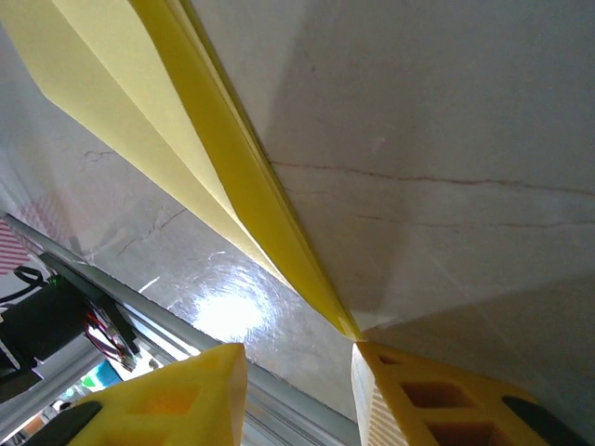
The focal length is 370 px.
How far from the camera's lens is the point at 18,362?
0.318 meters

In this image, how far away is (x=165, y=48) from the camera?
7.4 cm

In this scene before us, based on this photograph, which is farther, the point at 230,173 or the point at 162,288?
the point at 162,288

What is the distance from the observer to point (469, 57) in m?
0.041

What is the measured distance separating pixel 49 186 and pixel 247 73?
21.0cm

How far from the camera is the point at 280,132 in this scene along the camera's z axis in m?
0.068

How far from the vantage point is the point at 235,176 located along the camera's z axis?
82 millimetres

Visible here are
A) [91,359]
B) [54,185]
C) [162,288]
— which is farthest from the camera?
[91,359]

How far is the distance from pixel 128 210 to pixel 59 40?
0.213 ft

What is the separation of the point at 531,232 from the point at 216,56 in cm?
6.0

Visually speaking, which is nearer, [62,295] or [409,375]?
[409,375]

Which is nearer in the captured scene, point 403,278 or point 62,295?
point 403,278

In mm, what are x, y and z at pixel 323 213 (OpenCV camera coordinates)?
(6, -2, 72)

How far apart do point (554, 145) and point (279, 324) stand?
91 mm

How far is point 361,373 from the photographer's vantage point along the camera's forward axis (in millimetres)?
83

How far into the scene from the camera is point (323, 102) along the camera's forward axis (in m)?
0.058

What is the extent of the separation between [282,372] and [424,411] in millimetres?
84

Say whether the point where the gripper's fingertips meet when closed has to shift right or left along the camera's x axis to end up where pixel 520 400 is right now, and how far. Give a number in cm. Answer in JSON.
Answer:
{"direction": "right", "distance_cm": 3.7}

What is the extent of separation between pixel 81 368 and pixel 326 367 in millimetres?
709

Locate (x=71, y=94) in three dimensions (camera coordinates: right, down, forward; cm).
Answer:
(-7.4, -4.4, 12.1)

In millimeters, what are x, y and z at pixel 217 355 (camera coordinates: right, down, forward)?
(-17, 30, 82)

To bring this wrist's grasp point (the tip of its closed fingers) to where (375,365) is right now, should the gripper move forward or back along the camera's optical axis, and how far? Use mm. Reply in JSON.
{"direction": "back", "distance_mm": 17}

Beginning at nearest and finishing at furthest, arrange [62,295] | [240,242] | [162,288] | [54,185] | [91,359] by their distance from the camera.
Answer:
[240,242], [162,288], [54,185], [62,295], [91,359]

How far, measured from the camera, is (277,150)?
7.1 centimetres

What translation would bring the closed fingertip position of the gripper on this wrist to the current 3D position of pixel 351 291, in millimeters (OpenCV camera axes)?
(11, -20, -12)

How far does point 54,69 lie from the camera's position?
0.119 meters

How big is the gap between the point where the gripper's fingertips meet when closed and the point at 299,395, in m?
0.055
